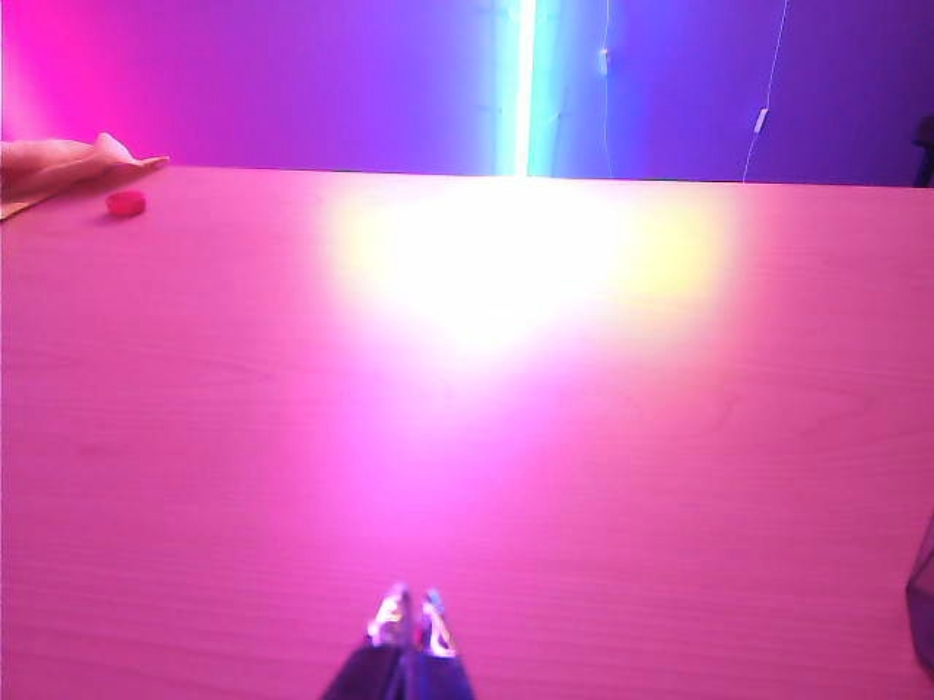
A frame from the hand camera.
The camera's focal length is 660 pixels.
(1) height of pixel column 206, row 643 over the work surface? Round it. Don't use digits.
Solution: zero inches
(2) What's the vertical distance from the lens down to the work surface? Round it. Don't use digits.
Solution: nine inches
